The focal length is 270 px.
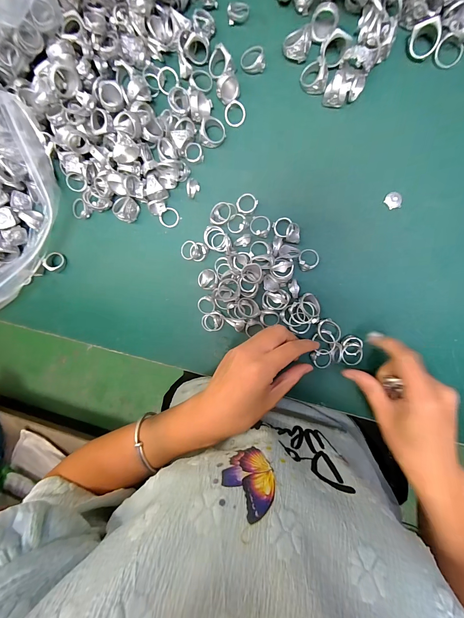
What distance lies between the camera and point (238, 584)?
0.135 m

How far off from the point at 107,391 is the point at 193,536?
1089mm

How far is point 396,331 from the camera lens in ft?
0.939

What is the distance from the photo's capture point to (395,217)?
285 mm

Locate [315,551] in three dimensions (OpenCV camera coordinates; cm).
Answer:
(4.8, 14.1, 14.9)

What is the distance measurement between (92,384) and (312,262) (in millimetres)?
1129

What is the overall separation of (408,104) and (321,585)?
15.64 inches

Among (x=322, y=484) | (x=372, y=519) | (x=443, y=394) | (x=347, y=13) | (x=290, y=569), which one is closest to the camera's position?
(x=290, y=569)

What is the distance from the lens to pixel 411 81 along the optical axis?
27.5 centimetres

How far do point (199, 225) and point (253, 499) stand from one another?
0.265m

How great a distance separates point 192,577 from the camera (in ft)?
0.439

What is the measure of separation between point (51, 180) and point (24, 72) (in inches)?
4.63

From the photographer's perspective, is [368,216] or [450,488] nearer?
[450,488]

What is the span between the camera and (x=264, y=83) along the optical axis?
0.292m

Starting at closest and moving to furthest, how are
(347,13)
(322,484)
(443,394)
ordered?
(322,484) < (443,394) < (347,13)

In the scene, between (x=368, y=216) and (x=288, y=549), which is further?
(x=368, y=216)

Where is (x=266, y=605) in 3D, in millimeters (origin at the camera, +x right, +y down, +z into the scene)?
(18, 154, 132)

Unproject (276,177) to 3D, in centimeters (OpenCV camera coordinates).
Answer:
(4.8, -14.3, 30.1)

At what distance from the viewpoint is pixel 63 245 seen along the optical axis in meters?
0.332

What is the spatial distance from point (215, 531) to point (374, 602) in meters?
0.091

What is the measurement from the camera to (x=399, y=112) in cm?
27.9

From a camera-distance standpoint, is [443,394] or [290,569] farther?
[443,394]

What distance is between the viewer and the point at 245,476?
0.176 metres
